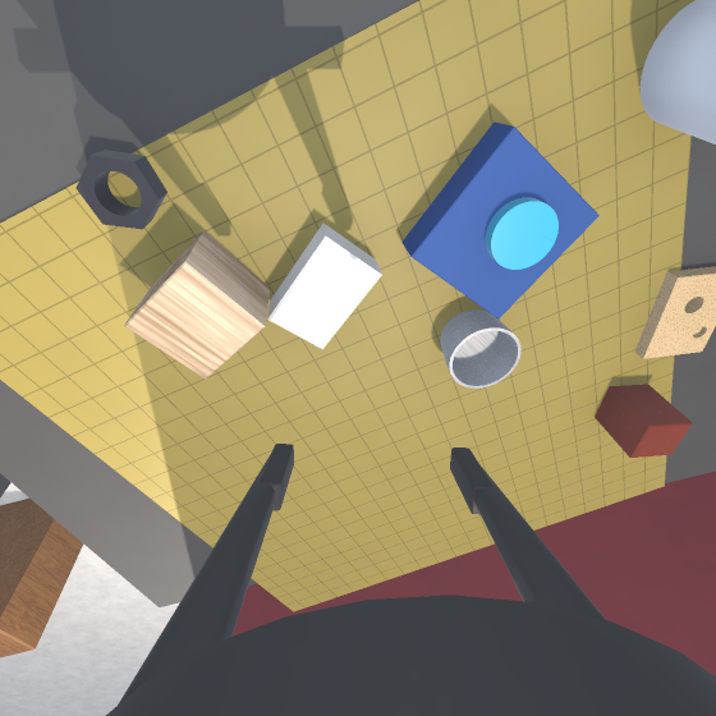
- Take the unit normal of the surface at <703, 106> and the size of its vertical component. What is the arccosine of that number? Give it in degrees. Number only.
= 82
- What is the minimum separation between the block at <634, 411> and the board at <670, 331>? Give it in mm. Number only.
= 33
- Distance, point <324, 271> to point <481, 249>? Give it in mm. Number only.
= 90
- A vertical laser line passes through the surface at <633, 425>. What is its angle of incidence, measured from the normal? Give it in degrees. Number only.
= 90
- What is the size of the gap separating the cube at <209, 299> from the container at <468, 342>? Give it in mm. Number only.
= 119
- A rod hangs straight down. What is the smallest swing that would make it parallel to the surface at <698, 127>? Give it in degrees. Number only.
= 9
